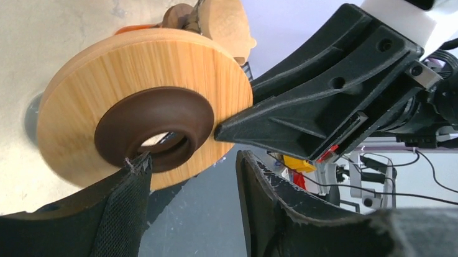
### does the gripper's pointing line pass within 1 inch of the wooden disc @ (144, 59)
Nope

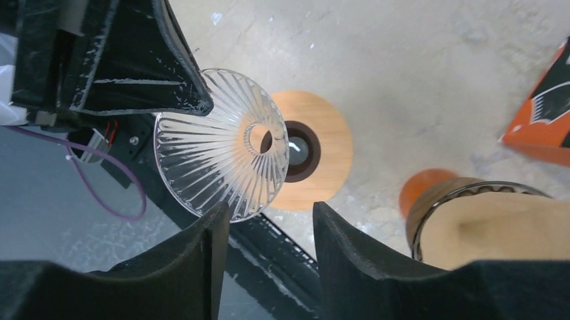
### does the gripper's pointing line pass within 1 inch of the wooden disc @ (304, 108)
Nope

